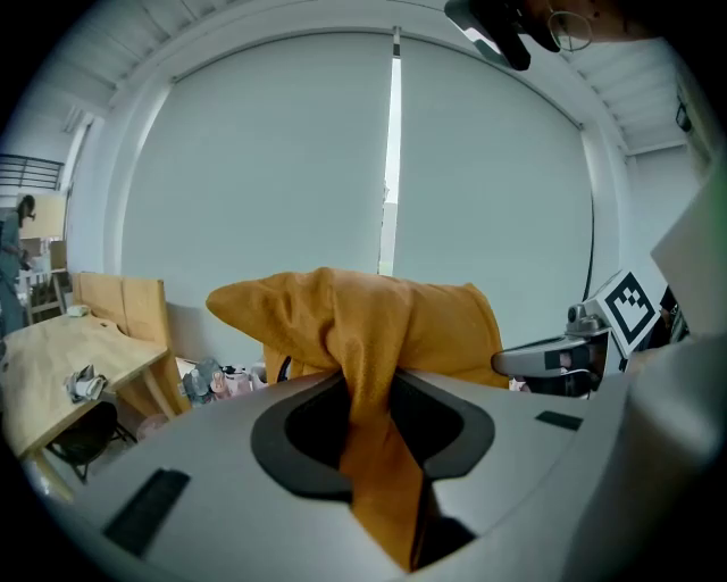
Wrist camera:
Operator: distance from camera to the orange cushion at (365,331)?
Robot: 0.099 m
Operator: distance from camera to the spot at (342,197)?
Robot: 0.640 m
Operator: distance from camera to the spot at (500,160)?
Robot: 0.600 m
Operator: distance from camera to the spot at (406,160)?
Robot: 0.587 m
Operator: distance from camera to the spot at (373,188)?
Robot: 0.641 m
Operator: distance from camera to the spot at (230,217)?
Robot: 0.612 m
